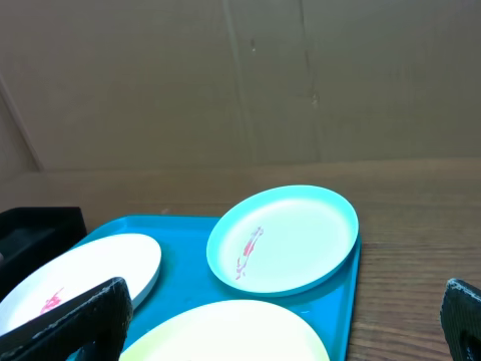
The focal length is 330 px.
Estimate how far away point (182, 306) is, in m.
0.351
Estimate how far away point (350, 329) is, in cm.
28.6
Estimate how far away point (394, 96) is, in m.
0.559
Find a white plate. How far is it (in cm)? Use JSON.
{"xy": [121, 255], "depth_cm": 44.1}
